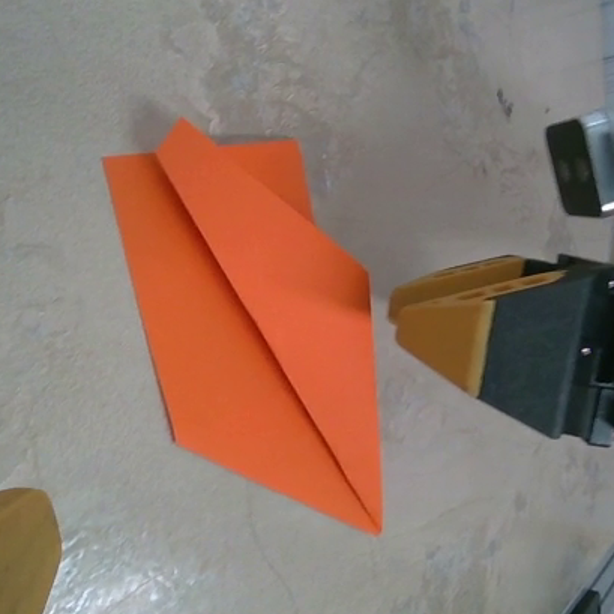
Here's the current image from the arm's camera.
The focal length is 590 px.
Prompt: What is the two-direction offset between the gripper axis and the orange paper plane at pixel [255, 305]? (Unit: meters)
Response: Move 0.032 m left and 0.032 m down.

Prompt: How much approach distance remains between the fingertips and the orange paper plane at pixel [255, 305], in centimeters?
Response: About 13.3 cm, forward only.

